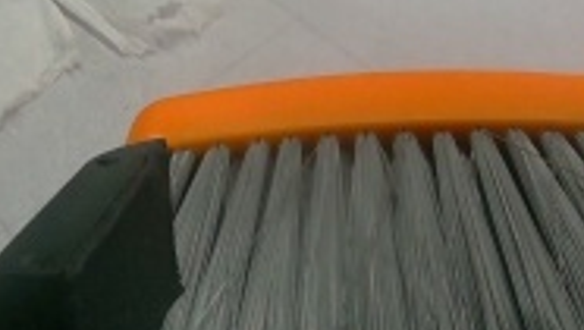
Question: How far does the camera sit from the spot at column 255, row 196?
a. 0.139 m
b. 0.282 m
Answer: a

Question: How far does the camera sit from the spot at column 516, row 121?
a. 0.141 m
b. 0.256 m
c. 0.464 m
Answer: a

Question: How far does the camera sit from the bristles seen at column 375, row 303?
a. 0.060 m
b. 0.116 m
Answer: b

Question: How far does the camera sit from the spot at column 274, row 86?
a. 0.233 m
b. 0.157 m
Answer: b

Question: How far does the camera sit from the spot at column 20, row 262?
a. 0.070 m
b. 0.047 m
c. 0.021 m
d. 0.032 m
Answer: a

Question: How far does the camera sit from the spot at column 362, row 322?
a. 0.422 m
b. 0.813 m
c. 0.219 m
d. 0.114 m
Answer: d

